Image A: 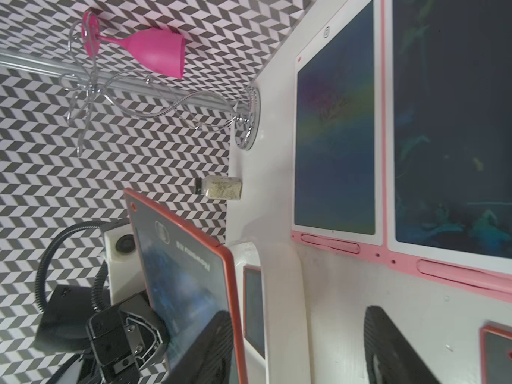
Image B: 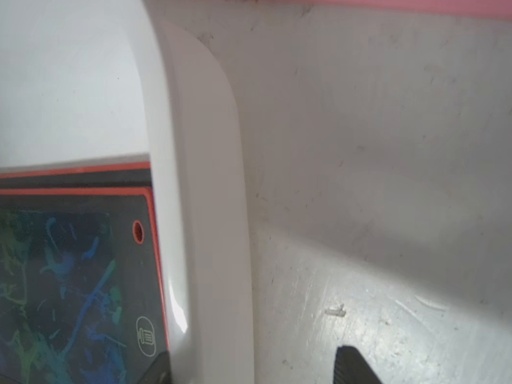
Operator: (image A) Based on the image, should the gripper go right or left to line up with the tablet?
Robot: right
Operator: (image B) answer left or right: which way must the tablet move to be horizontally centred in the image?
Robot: right
